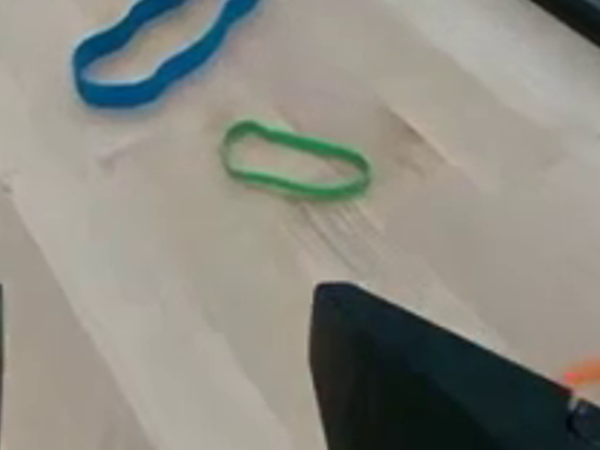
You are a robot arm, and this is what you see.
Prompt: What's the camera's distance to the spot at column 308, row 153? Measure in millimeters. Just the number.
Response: 458

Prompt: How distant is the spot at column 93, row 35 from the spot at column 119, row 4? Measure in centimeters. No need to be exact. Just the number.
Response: 4

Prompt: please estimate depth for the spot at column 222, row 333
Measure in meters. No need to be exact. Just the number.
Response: 0.39

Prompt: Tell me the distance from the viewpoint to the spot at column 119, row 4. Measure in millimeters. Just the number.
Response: 529

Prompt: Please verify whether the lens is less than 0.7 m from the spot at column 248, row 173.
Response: Yes.

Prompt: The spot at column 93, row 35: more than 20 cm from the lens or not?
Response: Yes.

